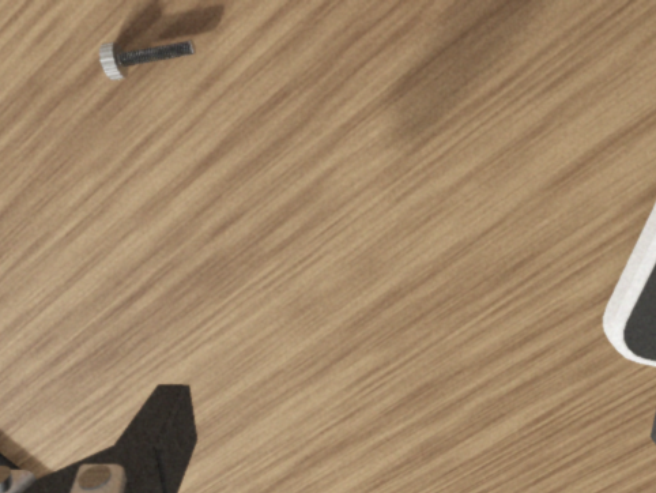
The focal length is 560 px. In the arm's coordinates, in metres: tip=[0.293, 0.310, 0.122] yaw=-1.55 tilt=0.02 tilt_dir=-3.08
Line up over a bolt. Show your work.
Bolt: pixel (123, 59)
Going straight down, the gripper lands at: (405, 321)
Gap right in the image: about -0.060 m
Gap up in the image: about 0.064 m
Image right, in the arm's axes = (cos(yaw), sin(yaw)) = (cos(-1.55), sin(-1.55)) = (0.021, -1.000)
Image up, in the arm's axes = (-sin(yaw), cos(yaw)) = (1.000, 0.021)
Move = gap right * image right + gap up * image up = -0.060 * (0.021, -1.000) + 0.064 * (1.000, 0.021) = (0.063, 0.061) m
Goal = tip + move = (0.293, 0.310) + (0.063, 0.061) = (0.356, 0.371) m
Distance to move = sqrt(0.063^2 + 0.061^2) = 0.088 m
Lined up before moving (within 0.02 m)? 0.088 >= 0.02, so no
